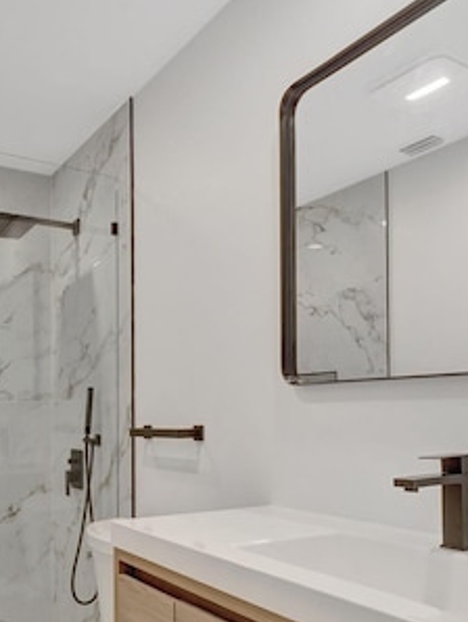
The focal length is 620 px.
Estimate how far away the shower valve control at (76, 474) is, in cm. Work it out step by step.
Endpoints: (72, 448), (71, 494)
Real size: about 19.4 cm
Apparent size = sqrt((72 - 71)^2 + (494 - 448)^2) = 46 px
Depth = focal length * real size / apparent size = 620 * 19.4 / 46 = 261.5 cm
